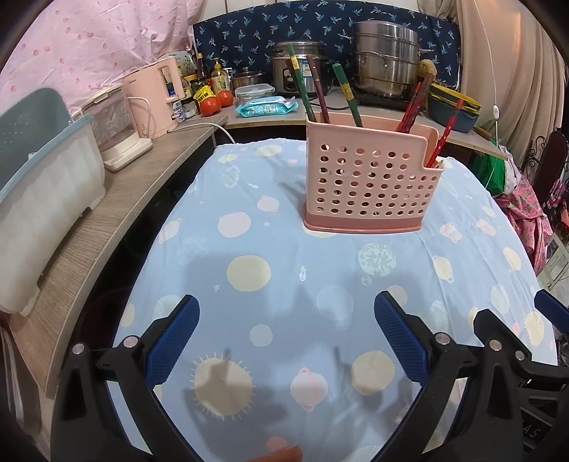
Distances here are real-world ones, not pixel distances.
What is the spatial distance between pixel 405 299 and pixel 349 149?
0.587 ft

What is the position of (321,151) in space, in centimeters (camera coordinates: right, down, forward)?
(3.9, -8.5, 22.1)

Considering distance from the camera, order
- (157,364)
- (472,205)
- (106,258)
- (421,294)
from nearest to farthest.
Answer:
(157,364) → (421,294) → (106,258) → (472,205)

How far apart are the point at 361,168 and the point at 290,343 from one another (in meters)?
0.20

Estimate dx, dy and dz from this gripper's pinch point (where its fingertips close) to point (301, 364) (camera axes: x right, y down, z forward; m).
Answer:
(0.016, 0.093, 0.050)

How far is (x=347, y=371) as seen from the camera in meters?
0.17

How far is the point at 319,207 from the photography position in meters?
0.28

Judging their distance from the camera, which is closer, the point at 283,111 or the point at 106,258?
the point at 106,258

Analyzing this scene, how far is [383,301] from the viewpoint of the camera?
98 mm

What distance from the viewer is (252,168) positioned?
414 mm

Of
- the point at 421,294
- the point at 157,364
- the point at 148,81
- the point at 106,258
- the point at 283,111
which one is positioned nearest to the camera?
the point at 157,364

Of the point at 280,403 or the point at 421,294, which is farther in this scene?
the point at 421,294

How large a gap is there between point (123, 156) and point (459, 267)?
2.354ft

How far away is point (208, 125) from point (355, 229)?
0.50 metres

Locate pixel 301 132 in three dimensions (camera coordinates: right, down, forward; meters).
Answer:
(0.049, -0.303, 0.625)

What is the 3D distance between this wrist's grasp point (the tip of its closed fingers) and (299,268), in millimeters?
128

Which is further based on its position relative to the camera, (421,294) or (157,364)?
(421,294)

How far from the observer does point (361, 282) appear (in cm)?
23.7

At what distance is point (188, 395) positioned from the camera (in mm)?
155

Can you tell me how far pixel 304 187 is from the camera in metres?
0.37

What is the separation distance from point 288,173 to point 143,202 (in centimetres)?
27.0

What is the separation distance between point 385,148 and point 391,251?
0.436ft

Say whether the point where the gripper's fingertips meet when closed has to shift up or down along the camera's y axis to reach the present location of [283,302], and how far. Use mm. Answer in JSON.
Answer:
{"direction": "down", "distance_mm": 43}

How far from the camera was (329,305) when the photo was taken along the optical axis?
0.730ft

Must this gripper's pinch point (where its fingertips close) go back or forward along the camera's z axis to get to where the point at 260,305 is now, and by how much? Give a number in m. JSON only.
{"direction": "forward", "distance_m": 0.096}

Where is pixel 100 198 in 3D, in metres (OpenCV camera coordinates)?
(-0.386, -0.066, 0.334)

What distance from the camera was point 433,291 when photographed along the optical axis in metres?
0.22
